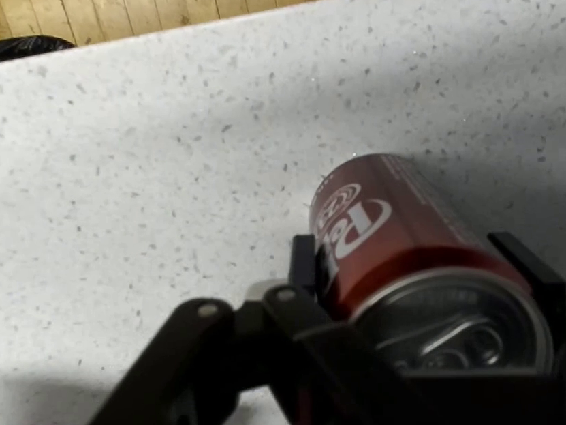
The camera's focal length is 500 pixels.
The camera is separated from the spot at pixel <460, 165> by 20.2 cm.
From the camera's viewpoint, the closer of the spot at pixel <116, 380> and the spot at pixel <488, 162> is the spot at pixel <488, 162>.
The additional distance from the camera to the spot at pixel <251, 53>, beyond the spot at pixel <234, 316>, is 6.8 cm.
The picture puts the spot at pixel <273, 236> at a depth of 21.4 cm.
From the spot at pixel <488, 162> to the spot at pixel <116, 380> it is 19.5 cm.
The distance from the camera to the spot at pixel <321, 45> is 18.7 cm.
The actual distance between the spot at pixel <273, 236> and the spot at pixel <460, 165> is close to 8.3 cm.
